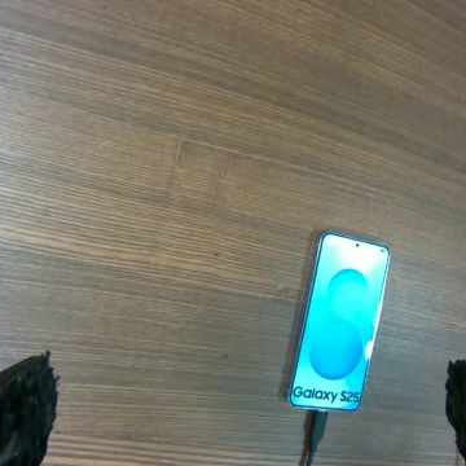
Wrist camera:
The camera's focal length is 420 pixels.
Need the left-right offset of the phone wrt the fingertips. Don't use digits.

Three inches right.

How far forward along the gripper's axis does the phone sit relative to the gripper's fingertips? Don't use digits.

Nine inches.

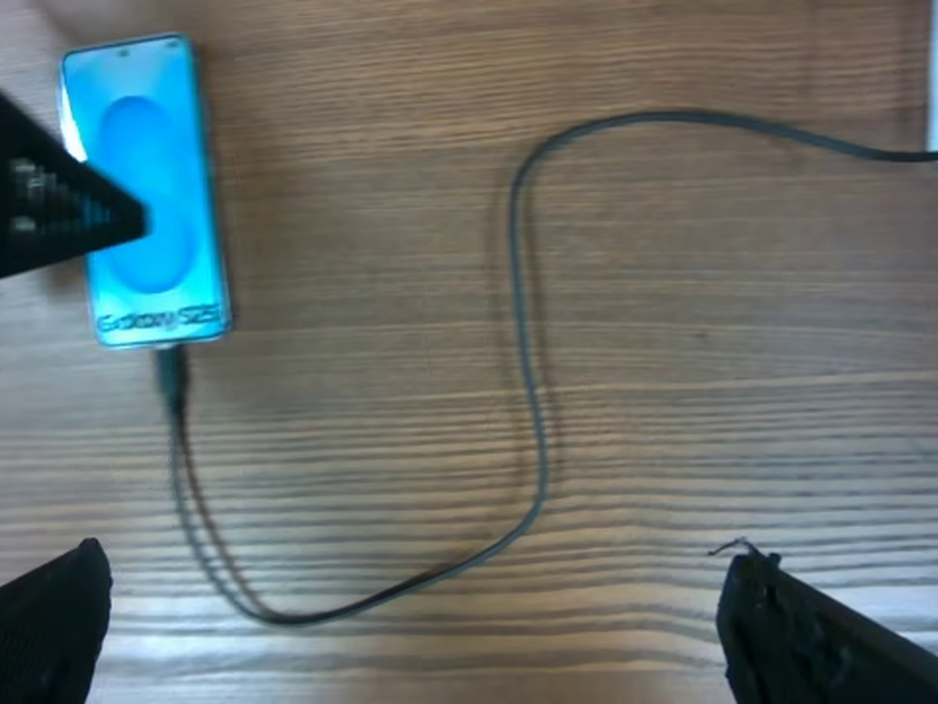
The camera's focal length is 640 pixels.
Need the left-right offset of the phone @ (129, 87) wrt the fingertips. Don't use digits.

Five inches left.

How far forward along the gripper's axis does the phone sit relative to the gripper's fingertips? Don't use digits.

Ten inches.

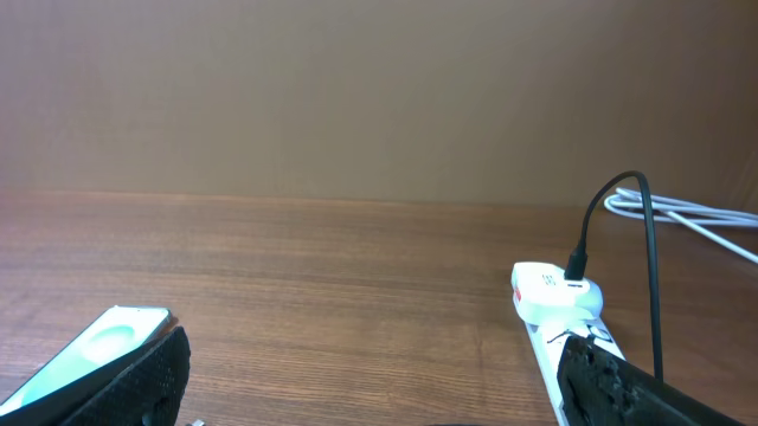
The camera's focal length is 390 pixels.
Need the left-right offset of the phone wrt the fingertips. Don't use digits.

Nine inches left.

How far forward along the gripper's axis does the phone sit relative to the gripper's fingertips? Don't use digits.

Eight inches.

